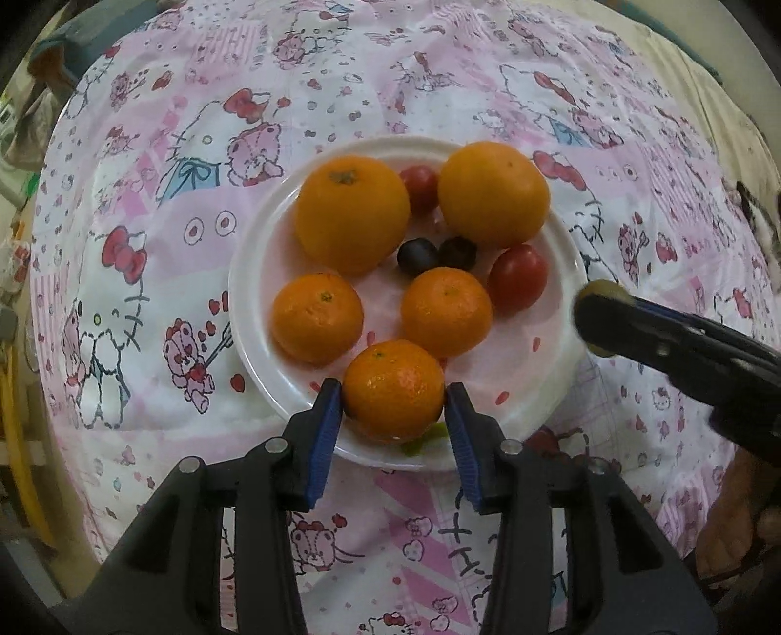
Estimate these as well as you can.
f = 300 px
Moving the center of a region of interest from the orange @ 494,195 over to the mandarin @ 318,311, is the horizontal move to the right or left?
left
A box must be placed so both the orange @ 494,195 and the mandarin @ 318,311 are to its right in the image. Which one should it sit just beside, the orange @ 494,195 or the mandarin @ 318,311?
the mandarin
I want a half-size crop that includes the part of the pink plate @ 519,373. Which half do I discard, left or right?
left
